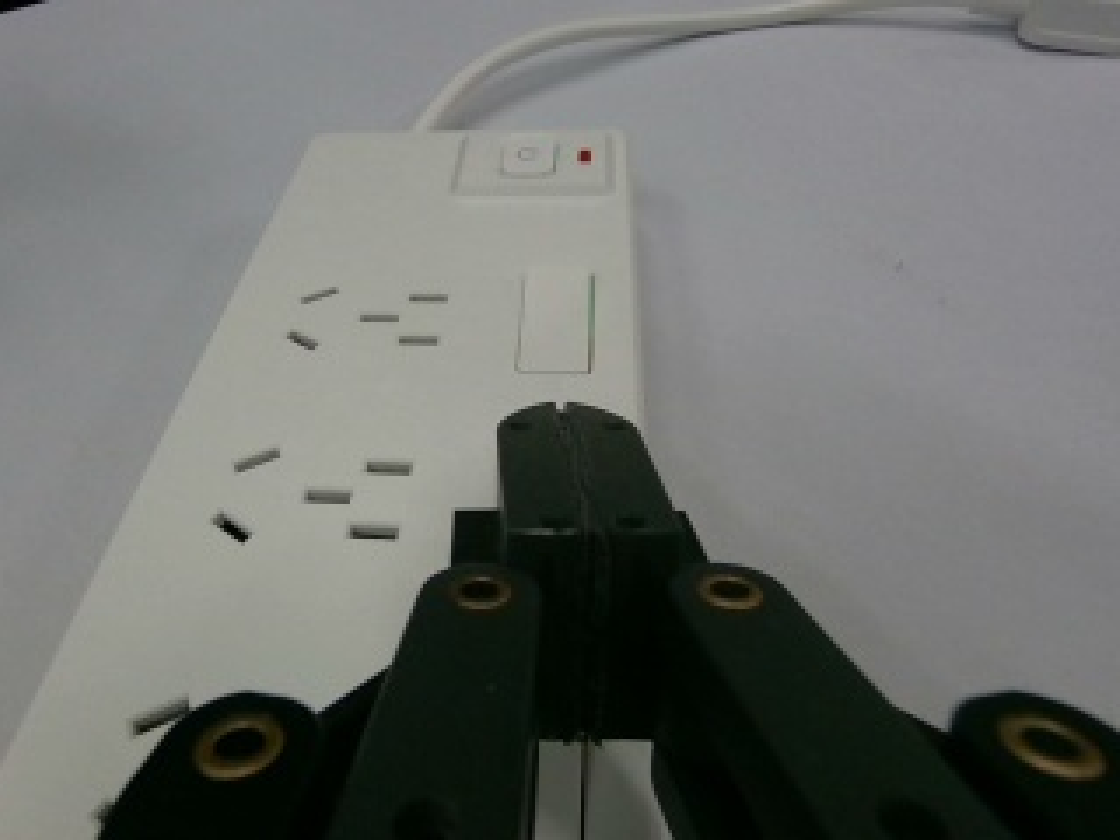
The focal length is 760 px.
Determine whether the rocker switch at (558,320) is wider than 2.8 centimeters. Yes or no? no
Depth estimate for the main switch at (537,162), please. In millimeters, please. approximately 183 millimeters
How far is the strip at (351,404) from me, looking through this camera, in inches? approximately 5 inches
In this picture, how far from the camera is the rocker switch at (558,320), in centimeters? approximately 15 centimeters
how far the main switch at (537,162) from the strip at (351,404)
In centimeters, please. approximately 8 centimeters
